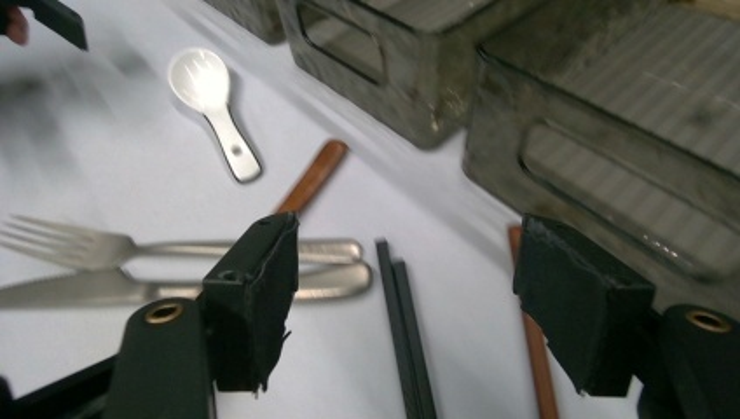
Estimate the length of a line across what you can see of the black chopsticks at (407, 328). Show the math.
Physical size ≈ 1.2 cm
Edge pixels: (391, 332), (418, 327)
Size in the image = √((418 - 391)² + (332 - 327)²) = 27 px
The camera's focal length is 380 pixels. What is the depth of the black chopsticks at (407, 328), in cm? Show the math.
Distance from the camera = focal length · physical size / size in the image = 380 · 1.2 / 27 = 16.9 cm
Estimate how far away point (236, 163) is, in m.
0.233
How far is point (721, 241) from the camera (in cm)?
17.5
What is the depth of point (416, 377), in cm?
15.5
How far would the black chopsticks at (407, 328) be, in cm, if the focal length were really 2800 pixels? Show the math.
Distance from the camera = focal length · physical size / size in the image = 2800 · 1.2 / 27 = 124.4 cm
